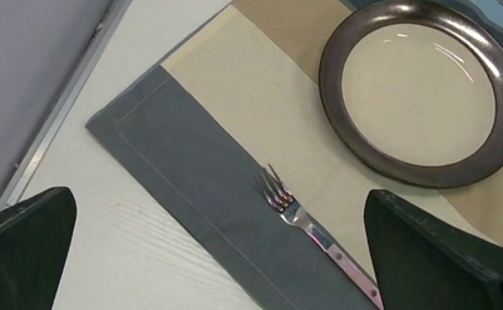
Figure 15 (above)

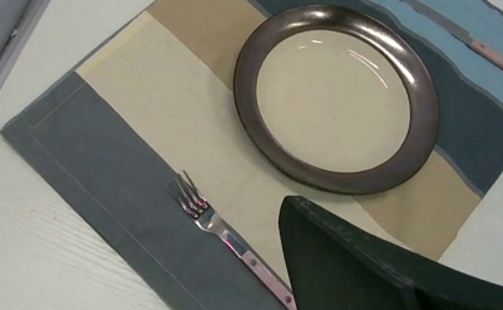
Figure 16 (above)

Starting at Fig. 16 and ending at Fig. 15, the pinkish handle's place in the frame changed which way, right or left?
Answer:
right
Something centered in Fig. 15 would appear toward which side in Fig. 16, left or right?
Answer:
left
